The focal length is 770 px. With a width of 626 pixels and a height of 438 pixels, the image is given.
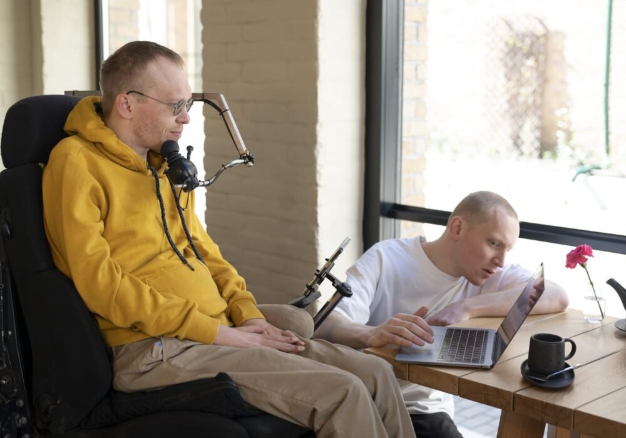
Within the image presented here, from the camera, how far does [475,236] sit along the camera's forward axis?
228 centimetres

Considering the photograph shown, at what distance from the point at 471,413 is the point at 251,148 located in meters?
1.38

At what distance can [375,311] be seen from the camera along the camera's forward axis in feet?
7.89

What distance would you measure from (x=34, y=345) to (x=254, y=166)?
144 centimetres

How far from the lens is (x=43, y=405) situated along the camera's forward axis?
1829mm

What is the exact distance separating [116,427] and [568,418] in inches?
39.4

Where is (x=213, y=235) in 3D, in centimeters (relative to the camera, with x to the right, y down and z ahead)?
(-44, 7, 336)

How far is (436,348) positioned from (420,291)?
20.9 inches

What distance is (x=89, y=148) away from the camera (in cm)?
194

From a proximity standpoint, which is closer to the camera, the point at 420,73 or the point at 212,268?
the point at 212,268

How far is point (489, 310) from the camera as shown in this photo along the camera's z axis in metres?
2.17

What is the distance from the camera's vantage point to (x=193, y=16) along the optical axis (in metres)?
3.66

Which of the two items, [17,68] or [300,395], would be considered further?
[17,68]

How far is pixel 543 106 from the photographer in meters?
2.64

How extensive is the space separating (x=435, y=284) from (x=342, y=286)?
14.8 inches

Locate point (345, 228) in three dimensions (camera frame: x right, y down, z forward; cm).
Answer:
(13, 4, 304)

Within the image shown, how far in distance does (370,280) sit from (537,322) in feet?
1.66

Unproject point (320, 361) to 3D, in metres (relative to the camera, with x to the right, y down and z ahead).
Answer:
(0.02, 0.37, 1.98)

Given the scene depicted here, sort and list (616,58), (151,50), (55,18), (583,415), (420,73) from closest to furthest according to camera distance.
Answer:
(583,415)
(151,50)
(616,58)
(420,73)
(55,18)

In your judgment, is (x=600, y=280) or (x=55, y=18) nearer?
(x=600, y=280)

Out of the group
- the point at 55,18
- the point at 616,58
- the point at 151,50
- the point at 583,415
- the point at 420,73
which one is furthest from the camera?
the point at 55,18

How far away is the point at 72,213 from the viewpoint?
1828mm

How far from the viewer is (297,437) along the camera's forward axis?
5.79ft
